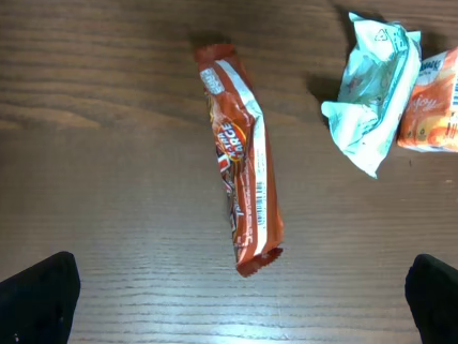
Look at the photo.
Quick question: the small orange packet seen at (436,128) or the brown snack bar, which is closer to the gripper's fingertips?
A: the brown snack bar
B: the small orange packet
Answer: A
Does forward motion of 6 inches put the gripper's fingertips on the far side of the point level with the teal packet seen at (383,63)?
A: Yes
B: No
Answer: B
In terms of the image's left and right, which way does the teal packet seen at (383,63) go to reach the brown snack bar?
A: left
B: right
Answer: A
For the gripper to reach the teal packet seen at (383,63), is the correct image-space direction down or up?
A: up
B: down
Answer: A
